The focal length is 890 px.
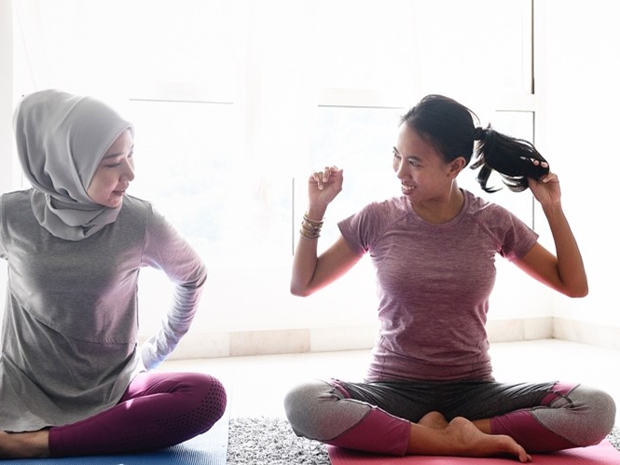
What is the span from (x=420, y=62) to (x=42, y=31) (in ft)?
5.43

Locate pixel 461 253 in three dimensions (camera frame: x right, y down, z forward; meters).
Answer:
(0.40, 0.05, 2.38)

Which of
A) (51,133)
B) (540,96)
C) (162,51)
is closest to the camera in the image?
(51,133)

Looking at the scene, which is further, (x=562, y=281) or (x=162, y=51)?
(x=162, y=51)

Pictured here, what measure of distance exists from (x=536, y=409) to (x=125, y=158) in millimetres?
1208

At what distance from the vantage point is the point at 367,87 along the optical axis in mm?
4146

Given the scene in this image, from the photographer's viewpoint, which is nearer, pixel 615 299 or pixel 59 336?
pixel 59 336

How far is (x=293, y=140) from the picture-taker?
3.72 metres

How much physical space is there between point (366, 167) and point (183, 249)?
6.50ft

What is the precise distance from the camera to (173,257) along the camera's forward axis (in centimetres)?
237

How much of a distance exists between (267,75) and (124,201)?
4.77 ft

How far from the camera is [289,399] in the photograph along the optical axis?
226 centimetres

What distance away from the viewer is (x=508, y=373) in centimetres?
352

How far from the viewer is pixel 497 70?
14.3ft

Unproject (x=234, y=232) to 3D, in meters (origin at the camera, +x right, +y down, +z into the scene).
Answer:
(-0.32, 0.00, 3.81)

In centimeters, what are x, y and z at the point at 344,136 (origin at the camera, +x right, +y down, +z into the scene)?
(16, -45, 416)

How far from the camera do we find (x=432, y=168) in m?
2.34

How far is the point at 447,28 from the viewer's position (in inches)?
157

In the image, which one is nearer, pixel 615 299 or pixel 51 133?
pixel 51 133

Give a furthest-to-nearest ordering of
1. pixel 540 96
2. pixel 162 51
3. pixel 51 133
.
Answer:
pixel 540 96 > pixel 162 51 > pixel 51 133

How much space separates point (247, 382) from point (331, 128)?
1362 mm

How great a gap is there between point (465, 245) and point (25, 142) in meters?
1.19

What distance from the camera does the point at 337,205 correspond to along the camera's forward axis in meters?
4.21
